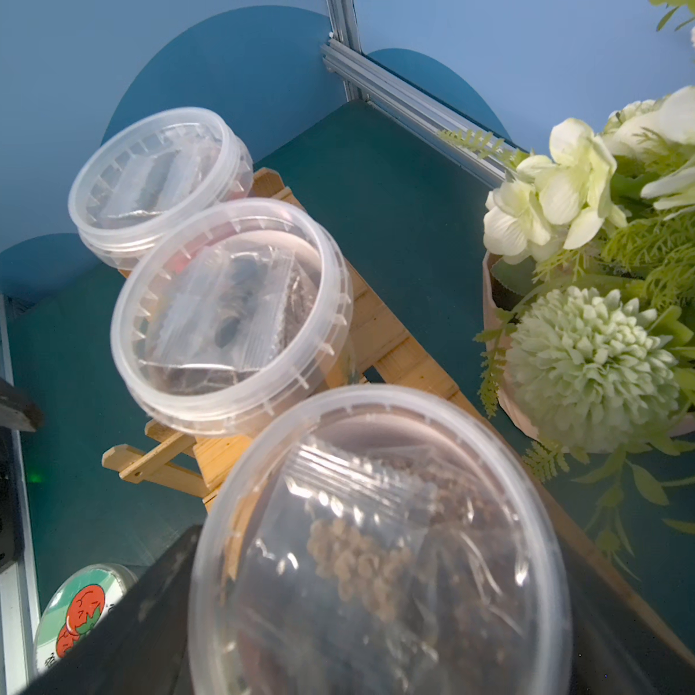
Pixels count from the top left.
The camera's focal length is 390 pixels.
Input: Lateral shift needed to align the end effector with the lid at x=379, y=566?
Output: right: 4 mm
